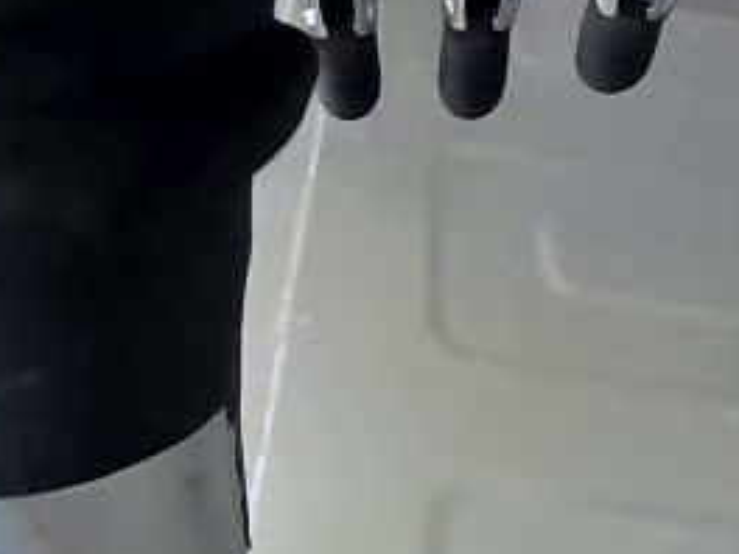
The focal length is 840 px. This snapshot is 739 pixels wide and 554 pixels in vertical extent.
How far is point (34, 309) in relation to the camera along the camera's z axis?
0.06 metres

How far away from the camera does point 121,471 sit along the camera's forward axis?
66mm

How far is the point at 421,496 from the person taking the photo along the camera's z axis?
1.009ft

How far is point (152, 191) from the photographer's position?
0.06m

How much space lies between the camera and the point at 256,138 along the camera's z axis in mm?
63

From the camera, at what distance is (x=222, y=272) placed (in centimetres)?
6.8

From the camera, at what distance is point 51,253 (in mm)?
57

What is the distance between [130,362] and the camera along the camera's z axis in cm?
6.4
